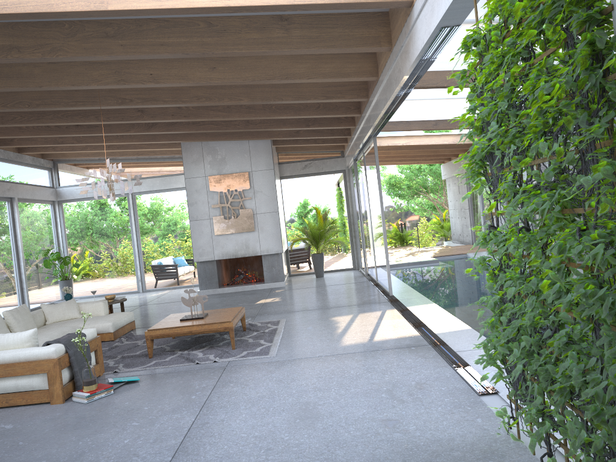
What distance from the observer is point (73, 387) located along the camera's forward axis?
5.10 m

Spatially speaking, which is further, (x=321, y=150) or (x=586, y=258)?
(x=321, y=150)

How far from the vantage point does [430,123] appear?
12842 mm

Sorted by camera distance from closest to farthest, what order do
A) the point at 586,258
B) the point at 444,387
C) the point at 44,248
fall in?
1. the point at 586,258
2. the point at 444,387
3. the point at 44,248

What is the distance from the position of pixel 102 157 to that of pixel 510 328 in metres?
13.6

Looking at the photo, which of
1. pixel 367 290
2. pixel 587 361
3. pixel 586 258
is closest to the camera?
pixel 586 258

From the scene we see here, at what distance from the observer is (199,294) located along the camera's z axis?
1216 cm

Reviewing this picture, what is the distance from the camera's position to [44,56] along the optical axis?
221 inches

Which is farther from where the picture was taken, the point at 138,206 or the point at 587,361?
the point at 138,206

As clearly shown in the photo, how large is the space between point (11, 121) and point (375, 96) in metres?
6.31

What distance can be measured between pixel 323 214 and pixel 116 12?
1009 centimetres

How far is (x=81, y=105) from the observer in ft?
26.1

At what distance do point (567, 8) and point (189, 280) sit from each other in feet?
43.5

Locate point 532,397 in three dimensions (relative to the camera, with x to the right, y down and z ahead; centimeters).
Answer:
(114, 85, 271)

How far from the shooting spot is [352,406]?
4.01 metres

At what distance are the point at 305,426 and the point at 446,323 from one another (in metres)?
3.26

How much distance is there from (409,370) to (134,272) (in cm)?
1106

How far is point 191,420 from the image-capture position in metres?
4.08

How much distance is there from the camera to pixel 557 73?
1803mm

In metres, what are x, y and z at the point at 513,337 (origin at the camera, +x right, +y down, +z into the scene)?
(1.11, 0.58, 2.89)

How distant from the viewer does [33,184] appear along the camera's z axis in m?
13.3

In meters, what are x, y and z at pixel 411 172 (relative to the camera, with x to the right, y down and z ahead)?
(4.27, -2.40, 22.09)

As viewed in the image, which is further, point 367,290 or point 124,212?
point 124,212
